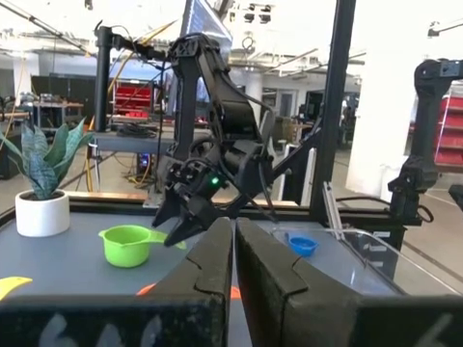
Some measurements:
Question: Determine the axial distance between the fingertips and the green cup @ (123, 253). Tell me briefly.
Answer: 33.0 centimetres in the pointing direction.

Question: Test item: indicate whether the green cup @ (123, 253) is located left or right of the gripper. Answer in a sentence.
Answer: For the green cup @ (123, 253), it's left.

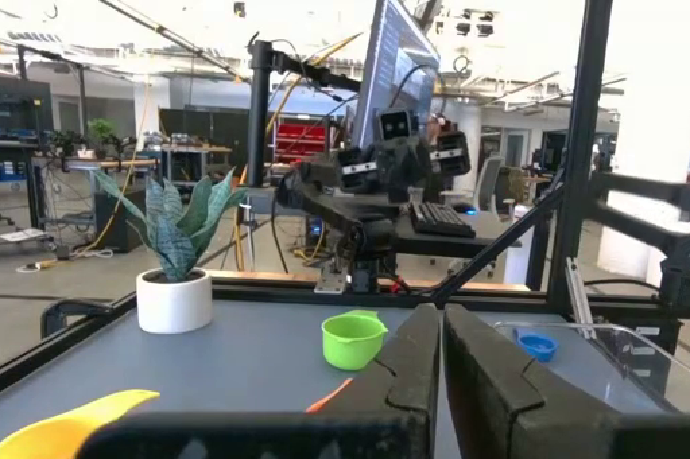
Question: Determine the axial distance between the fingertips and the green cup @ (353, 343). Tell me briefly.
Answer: 35.4 centimetres in the pointing direction.

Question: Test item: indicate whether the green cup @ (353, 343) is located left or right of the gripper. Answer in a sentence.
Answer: For the green cup @ (353, 343), it's left.

